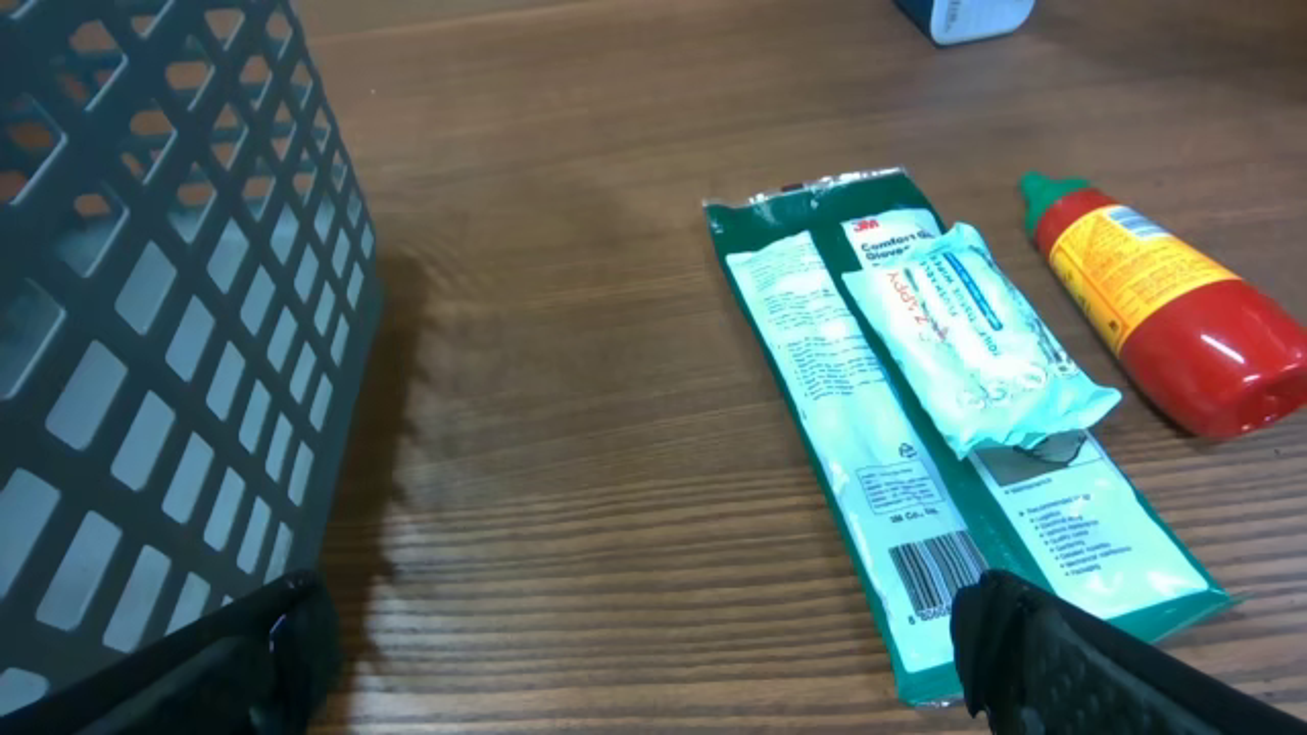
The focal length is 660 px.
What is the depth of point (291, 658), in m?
0.084
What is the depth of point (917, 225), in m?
0.390
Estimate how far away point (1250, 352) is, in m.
0.271
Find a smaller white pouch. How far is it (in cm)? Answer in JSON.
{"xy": [981, 335], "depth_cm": 30.9}
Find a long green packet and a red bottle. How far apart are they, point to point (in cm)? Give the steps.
Long green packet: pixel (819, 368), depth ≈ 33.6 cm
Red bottle: pixel (1165, 307), depth ≈ 30.0 cm
Difference in the image plane ≈ 15.2 cm
Depth difference = 33.6 - 30.0 = 3.6 cm
Straight-line distance = √(difference in the image plane² + depth difference²) = √(15.2² + 3.6²) = 15.6 cm
